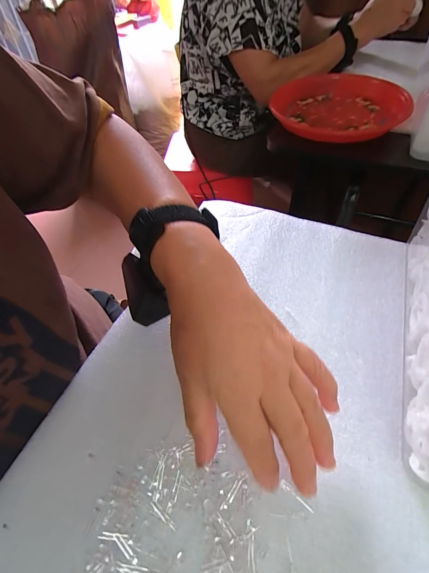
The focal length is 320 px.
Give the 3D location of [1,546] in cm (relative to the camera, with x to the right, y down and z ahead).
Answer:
(-13.4, 16.3, 20.3)

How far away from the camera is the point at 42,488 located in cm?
22.2

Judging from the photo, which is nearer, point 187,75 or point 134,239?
point 134,239

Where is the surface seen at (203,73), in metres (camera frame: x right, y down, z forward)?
(-0.026, -0.518, 0.748)

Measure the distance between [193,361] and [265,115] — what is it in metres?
0.758

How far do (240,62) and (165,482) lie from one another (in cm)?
75.1

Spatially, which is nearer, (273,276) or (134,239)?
(134,239)

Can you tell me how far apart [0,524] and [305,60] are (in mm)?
801

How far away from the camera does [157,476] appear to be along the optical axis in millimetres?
222

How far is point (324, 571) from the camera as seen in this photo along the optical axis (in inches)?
7.70

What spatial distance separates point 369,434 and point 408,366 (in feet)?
0.226

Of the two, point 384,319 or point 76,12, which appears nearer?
point 384,319

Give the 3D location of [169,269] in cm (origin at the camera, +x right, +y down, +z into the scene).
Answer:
(-3.1, -1.2, 22.0)

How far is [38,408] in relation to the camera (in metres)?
0.254

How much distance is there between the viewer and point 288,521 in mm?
208

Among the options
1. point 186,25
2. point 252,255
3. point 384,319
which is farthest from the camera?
point 186,25

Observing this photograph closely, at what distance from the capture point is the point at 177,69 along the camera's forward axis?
1.348 metres

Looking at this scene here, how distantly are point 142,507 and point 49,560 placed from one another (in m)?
0.060

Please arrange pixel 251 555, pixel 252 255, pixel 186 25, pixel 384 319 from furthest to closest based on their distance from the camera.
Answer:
1. pixel 186 25
2. pixel 252 255
3. pixel 384 319
4. pixel 251 555

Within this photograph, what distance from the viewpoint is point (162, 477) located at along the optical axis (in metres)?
0.222

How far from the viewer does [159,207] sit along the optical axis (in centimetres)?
24.4

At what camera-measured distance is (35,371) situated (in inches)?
9.67

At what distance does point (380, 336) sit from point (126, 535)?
0.814ft
